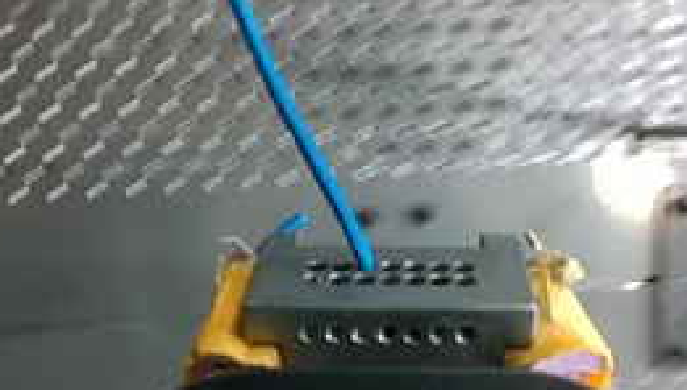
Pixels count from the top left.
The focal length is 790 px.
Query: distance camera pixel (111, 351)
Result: 446 mm
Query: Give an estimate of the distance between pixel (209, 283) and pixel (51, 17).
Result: 160 mm
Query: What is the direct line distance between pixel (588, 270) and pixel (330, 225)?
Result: 147 mm
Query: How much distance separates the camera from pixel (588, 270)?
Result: 437 mm
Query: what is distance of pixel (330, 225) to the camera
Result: 438 mm
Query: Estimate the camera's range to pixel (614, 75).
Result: 428 mm
